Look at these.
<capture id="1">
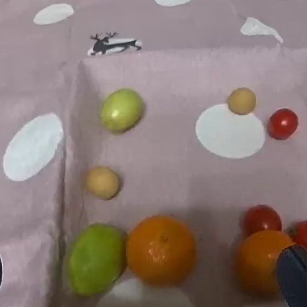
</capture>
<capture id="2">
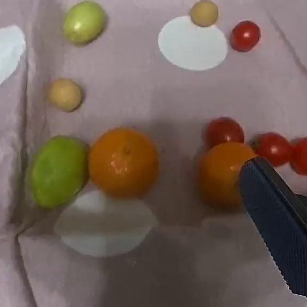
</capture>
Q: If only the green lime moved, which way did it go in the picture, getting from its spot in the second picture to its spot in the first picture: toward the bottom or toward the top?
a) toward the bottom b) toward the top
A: a)
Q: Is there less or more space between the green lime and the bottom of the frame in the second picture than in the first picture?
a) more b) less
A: a)
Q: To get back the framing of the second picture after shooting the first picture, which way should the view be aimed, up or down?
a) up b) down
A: b)
